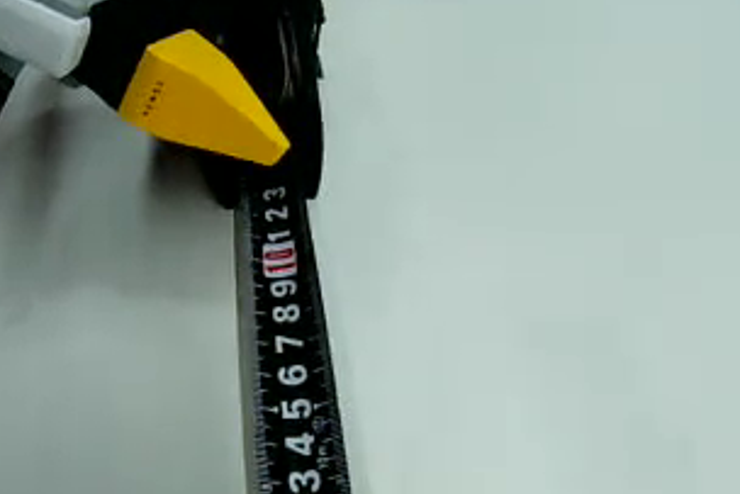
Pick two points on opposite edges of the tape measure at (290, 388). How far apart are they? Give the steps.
Real size ≈ 2.2 cm
Endpoints: (249, 394), (333, 383)
Apparent size = √((333 - 249)² + (394 - 383)²) = 85 px
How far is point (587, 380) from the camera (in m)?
0.149
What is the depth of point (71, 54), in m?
0.123
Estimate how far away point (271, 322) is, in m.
0.141
